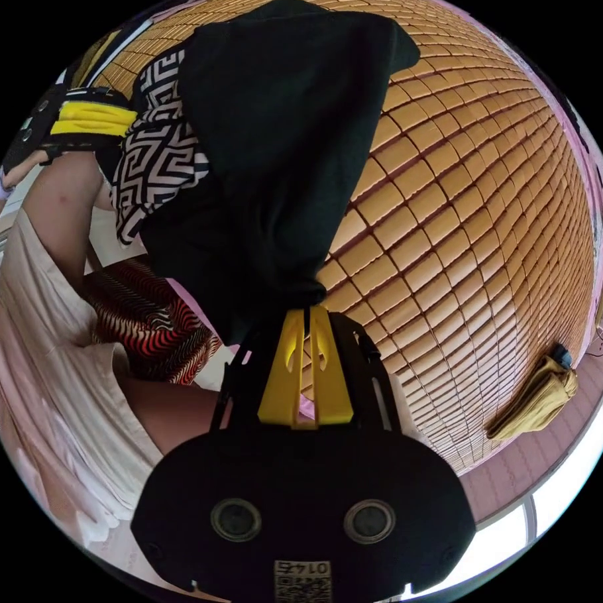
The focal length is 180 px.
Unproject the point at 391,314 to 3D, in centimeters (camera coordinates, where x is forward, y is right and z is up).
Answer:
(14.9, 7.9, -1.1)

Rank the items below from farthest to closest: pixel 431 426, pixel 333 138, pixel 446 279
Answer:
pixel 431 426 > pixel 446 279 > pixel 333 138

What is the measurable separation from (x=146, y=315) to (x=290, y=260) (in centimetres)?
29.0

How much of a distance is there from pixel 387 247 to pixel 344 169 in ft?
0.218

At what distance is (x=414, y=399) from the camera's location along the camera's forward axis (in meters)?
0.182

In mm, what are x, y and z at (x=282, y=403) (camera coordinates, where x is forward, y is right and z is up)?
(61, -7, -37)

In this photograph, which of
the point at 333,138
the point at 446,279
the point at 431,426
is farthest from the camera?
the point at 431,426

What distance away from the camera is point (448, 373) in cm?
16.7

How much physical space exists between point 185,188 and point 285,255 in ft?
0.308

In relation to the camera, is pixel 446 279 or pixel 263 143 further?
pixel 446 279

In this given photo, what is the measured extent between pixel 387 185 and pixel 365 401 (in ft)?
0.467

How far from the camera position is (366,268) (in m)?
0.139

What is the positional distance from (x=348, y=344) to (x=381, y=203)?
0.107 meters

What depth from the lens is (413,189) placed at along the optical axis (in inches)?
4.46

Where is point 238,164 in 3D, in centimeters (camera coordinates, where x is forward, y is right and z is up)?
(10.2, -4.4, 9.4)

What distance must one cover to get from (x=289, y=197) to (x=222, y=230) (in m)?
0.054

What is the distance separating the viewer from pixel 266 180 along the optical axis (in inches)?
4.37

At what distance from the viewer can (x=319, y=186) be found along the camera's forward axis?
0.350 ft

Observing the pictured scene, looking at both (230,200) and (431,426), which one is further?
(431,426)

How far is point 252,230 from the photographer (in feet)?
0.392

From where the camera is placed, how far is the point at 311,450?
0.043m

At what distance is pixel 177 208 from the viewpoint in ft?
0.374
